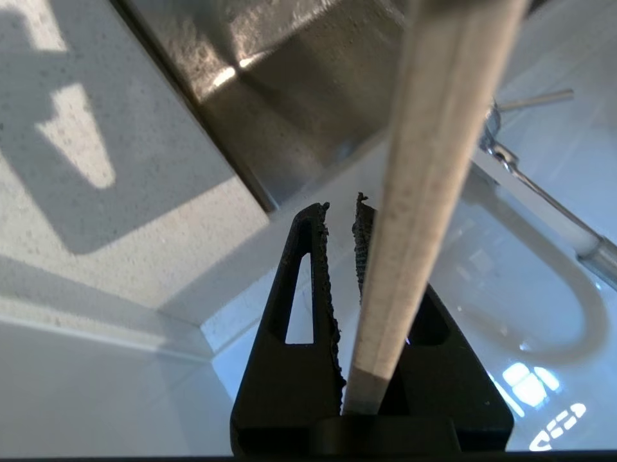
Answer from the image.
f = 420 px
**What's the depth of the spot at (140, 138) in this frame? No need to be exact.**
Approximately 27 cm

**Does the spot at (612, 195) lie beyond 100 cm of the camera? Yes or no?**
No

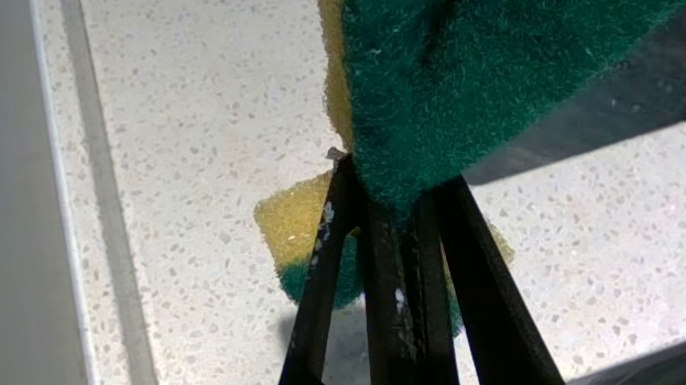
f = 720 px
**What's the depth of the spot at (149, 106) in this frame? No need to be exact.**
Approximately 38 cm

**Does the spot at (662, 211) lie beyond 80 cm of the camera? Yes or no?**
No

